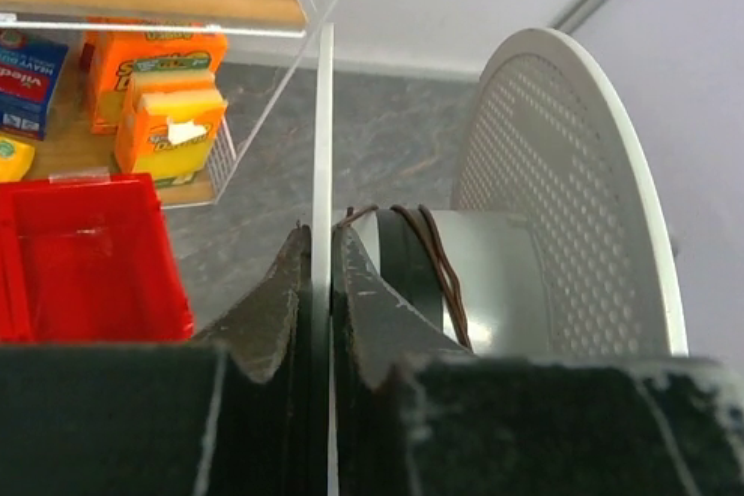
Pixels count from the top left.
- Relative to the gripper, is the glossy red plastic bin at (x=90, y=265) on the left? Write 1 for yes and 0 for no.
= 1
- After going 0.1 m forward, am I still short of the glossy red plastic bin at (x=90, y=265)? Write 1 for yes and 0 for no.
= 1
